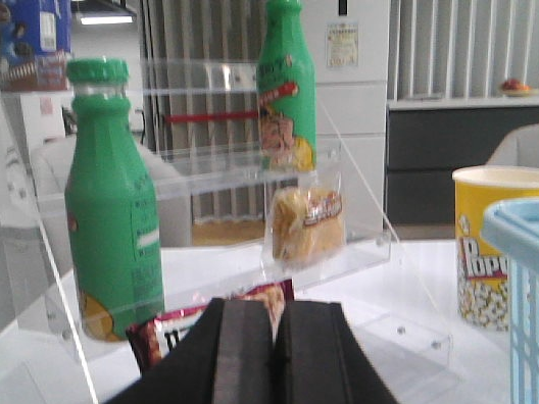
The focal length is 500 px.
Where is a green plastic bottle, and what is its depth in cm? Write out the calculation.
Location: (110, 204)
Edges: (95, 59), (125, 330)
Span in pixels = sqrt((125 - 95)^2 + (330 - 59)^2) = 273 px
Real span ≈ 19.4 cm
Depth = focal length * real span / span in pixels = 500 * 19.4 / 273 = 35.5 cm
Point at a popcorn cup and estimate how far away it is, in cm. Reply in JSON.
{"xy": [481, 186], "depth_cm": 55.6}
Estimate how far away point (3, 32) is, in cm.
43.1
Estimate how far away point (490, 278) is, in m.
0.58
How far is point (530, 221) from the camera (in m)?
0.42
